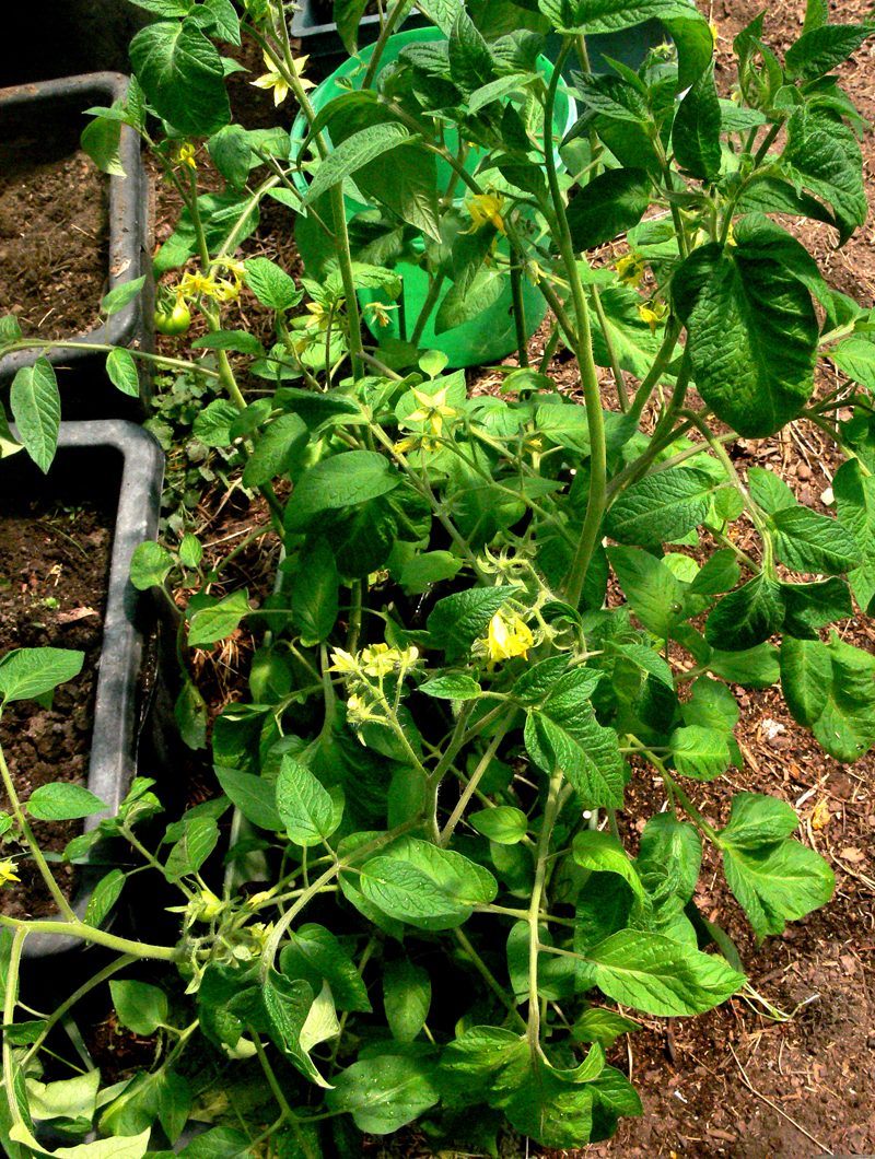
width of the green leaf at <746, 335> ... 66 mm.
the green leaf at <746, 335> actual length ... 97 mm.
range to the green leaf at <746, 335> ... 624 mm.
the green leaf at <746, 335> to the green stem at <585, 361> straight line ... 105 mm.
